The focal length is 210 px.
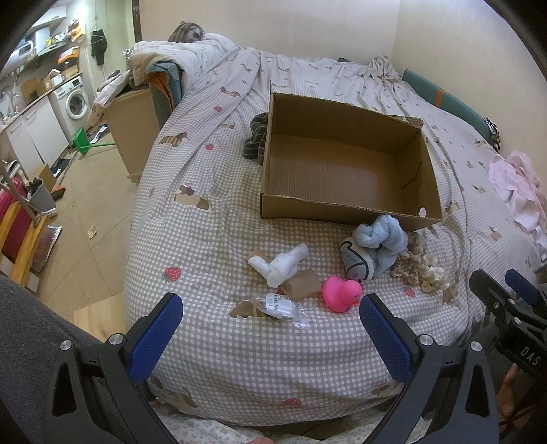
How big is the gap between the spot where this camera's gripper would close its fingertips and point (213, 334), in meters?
0.125

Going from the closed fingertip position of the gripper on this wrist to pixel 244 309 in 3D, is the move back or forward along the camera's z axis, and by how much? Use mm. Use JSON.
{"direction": "forward", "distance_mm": 104}

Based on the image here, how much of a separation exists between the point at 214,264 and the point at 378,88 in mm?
1373

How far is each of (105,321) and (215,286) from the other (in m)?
0.580

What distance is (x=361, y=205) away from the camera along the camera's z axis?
0.348 meters

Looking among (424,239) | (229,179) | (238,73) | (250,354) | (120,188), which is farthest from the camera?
(120,188)

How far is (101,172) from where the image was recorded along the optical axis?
1.134 metres

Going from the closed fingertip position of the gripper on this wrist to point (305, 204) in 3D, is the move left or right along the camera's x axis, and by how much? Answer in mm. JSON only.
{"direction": "right", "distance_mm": 42}

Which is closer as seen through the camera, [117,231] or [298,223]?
[298,223]

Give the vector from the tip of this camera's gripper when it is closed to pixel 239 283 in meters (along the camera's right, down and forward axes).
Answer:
(-0.040, 0.030, 0.126)

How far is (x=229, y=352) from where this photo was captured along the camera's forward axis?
196 millimetres

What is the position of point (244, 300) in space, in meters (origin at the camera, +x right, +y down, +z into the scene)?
(-0.032, 0.083, 0.249)

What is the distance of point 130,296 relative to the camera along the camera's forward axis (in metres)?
0.236

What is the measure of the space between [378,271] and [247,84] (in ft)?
2.520

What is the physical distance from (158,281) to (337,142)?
39.8 cm

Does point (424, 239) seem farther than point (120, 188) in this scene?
No

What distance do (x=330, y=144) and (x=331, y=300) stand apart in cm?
29.4

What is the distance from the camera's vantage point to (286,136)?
377mm

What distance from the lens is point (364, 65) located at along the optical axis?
114.6 centimetres

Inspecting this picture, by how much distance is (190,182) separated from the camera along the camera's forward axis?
1.158 ft

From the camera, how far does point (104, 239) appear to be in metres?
0.846

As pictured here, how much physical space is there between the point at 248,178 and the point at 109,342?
340mm

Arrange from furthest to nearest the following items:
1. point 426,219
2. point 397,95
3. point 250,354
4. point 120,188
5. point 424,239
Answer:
point 120,188
point 397,95
point 424,239
point 426,219
point 250,354

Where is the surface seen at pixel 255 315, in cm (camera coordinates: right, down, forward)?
(-1.8, 9.5, 22.7)

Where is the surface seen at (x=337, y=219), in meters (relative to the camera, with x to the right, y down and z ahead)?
(0.095, -0.019, 0.290)

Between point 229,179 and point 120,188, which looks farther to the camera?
point 120,188

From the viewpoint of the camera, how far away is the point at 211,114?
0.489 metres
